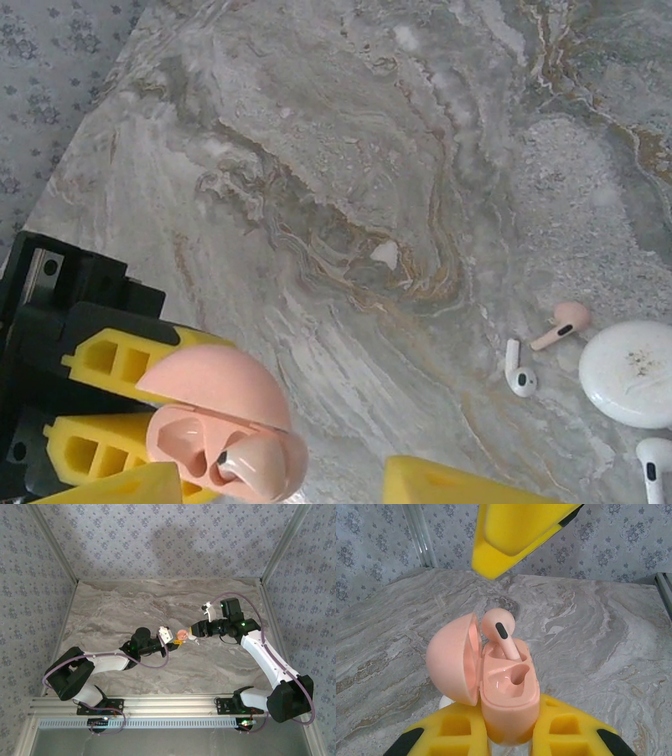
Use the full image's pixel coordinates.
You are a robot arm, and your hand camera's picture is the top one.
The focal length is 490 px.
Sideways move to line up with the round white case near (x=630, y=373), please. [centimeters]
Right by 15.9 cm
Along the gripper's pointing direction, how far is the fingertip plane from the round white case near (x=630, y=373), in centimeters?
About 11.2 cm
